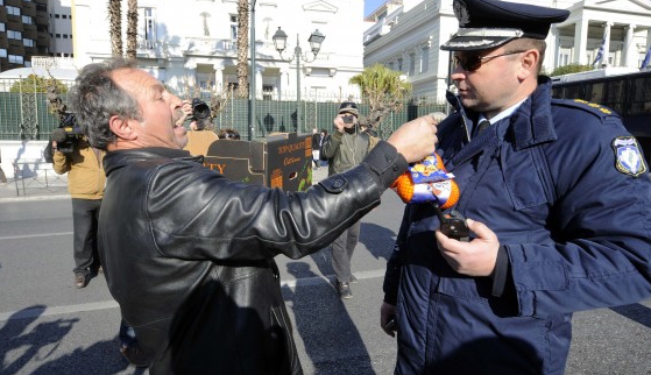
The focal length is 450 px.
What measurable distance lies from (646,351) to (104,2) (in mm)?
35252

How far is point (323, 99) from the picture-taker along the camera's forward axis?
83.6ft

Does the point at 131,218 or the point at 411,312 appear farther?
the point at 411,312

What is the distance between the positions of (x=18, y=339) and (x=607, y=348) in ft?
15.5

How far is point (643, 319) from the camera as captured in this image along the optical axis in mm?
3962

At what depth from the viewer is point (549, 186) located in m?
1.41

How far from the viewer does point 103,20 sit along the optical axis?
102 feet

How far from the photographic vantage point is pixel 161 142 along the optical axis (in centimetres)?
166

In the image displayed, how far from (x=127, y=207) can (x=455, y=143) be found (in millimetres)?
1252

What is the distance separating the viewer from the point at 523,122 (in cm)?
148

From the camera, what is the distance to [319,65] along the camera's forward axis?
34308mm

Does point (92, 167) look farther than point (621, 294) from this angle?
Yes

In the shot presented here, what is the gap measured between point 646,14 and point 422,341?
47085 millimetres

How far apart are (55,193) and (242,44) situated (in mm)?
11754

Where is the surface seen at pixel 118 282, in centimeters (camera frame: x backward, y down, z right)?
(-150, 32, -69)

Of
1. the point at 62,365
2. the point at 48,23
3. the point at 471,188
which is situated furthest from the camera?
the point at 48,23

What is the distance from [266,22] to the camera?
33800 millimetres

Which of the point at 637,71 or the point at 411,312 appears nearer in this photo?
the point at 411,312

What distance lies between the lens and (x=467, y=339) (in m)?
1.50

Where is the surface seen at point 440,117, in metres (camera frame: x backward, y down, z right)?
(-1.75, -0.28, 0.45)

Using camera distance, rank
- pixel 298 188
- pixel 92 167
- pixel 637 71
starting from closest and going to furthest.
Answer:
pixel 298 188 → pixel 92 167 → pixel 637 71

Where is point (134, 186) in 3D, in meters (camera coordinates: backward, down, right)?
(-1.36, 0.00, -0.58)

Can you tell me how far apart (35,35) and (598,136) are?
8290 cm
